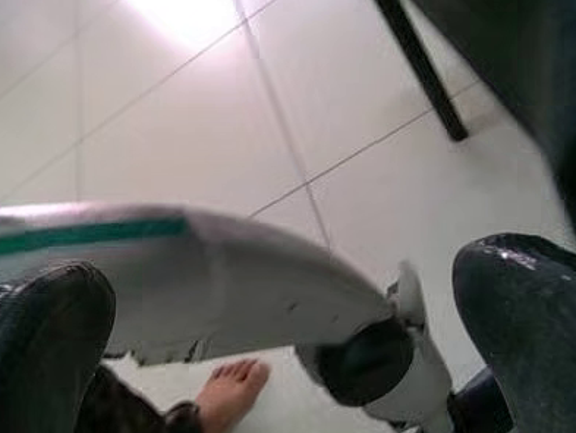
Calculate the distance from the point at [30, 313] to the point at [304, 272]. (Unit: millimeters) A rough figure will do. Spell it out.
three hundred four millimetres

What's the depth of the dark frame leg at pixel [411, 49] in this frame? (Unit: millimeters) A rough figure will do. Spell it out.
seven hundred sixty millimetres

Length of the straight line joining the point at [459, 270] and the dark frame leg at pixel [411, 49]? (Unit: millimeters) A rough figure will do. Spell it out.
six hundred ninety-eight millimetres

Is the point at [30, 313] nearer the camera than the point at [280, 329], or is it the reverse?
the point at [30, 313]

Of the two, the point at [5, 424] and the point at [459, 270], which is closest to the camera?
the point at [5, 424]

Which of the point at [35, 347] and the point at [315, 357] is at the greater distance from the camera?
the point at [315, 357]

